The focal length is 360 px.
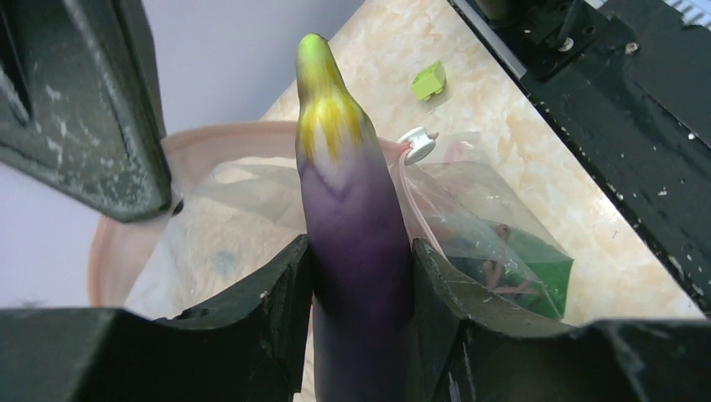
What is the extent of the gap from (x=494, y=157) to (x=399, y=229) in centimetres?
26.3

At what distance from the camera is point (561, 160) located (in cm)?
31.1

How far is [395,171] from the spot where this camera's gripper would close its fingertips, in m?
0.04

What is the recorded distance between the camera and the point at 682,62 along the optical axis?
0.874 feet

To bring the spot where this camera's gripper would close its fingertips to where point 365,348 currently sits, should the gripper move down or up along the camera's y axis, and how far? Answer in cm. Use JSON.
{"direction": "down", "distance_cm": 3.0}

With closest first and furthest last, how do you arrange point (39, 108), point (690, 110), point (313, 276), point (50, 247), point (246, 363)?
point (246, 363)
point (39, 108)
point (313, 276)
point (690, 110)
point (50, 247)

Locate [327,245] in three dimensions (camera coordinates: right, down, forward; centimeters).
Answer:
(-1.1, 1.5, 12.0)

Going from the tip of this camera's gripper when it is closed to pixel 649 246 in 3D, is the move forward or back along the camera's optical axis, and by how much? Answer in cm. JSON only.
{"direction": "forward", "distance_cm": 10.5}

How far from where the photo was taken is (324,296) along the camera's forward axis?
4.91 inches

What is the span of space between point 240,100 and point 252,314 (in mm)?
743

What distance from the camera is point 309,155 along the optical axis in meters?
0.12

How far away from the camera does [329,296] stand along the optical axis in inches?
4.84

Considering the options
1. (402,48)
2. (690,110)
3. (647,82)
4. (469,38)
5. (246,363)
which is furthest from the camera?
(402,48)

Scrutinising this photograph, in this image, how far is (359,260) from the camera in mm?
118

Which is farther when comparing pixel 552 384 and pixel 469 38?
pixel 469 38

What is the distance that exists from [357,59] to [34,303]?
25.61 inches

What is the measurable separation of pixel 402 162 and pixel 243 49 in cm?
61.6

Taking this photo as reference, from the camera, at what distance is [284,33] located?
0.66 metres

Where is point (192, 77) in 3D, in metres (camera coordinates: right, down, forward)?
(-0.318, -0.232, 0.676)

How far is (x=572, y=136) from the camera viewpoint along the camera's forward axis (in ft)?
1.02

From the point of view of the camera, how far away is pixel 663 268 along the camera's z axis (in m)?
0.25

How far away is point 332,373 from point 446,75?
379 millimetres

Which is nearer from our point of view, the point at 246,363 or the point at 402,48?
the point at 246,363

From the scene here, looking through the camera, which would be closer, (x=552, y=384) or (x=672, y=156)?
(x=552, y=384)

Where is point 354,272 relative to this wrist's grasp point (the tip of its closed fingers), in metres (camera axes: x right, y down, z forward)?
(-0.002, 0.004, -0.031)

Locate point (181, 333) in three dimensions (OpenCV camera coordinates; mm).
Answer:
(-21, 16, 42)
